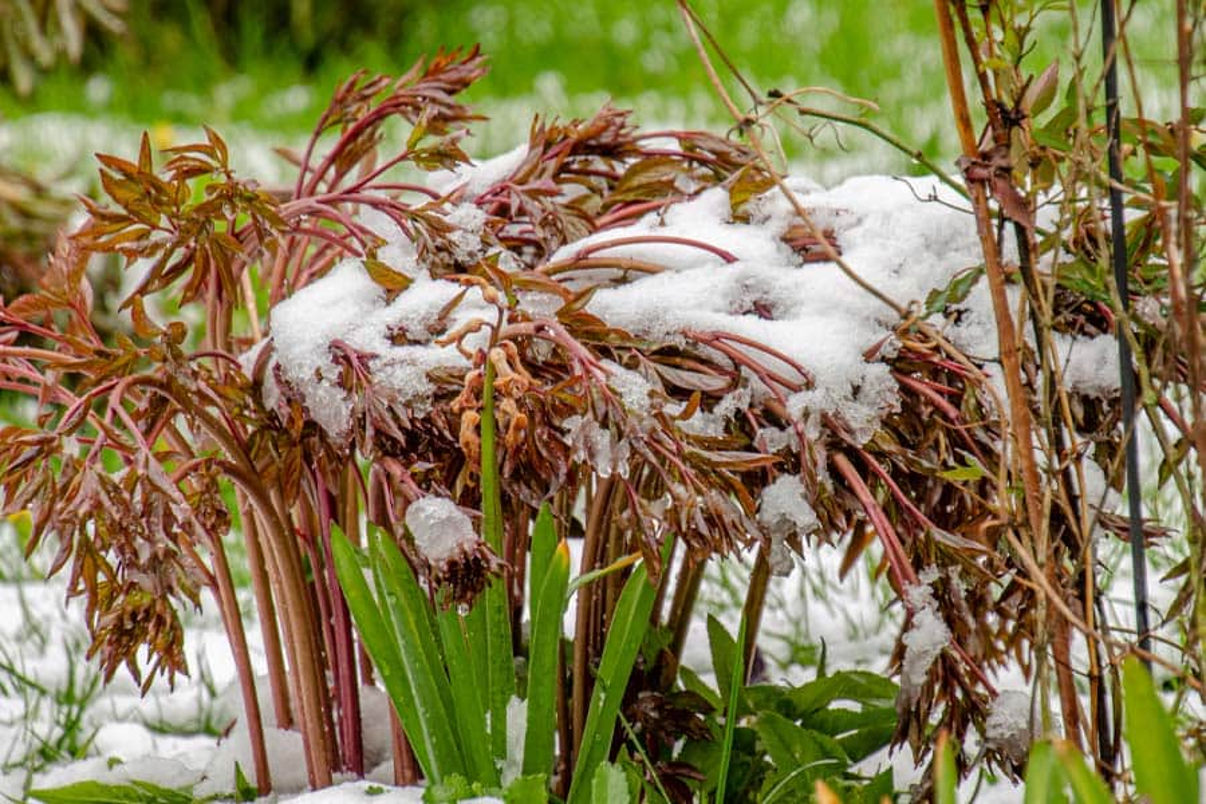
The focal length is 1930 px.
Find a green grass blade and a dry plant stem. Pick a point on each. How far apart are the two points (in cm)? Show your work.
Green grass blade: pixel (497, 586), depth: about 115.4 cm
Dry plant stem: pixel (587, 606), depth: about 124.5 cm
Offset in the image plane: about 5.7 cm
Depth offset = 124.5 - 115.4 = 9.1 cm
Total distance = sqrt(offset in the image plane^2 + depth offset^2) = sqrt(5.7^2 + 9.1^2) = 10.7 cm
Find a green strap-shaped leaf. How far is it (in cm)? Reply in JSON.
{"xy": [417, 657], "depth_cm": 116.3}
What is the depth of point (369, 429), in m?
1.089
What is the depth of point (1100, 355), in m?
1.210
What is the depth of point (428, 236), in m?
1.174
